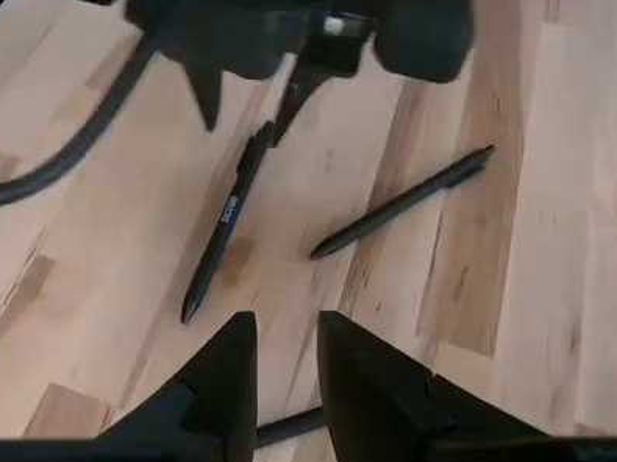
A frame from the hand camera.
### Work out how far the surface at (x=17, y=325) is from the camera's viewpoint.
It's roughly 0.258 metres from the lens.

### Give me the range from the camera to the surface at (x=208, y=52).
0.219 metres.

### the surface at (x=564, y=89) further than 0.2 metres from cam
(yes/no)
Yes.

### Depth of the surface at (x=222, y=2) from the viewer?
About 0.207 metres from the camera.

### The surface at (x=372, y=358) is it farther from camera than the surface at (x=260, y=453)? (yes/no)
No.

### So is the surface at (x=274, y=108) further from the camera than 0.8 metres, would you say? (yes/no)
No.

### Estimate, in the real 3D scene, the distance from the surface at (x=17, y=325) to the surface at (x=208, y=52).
0.177 metres or so.

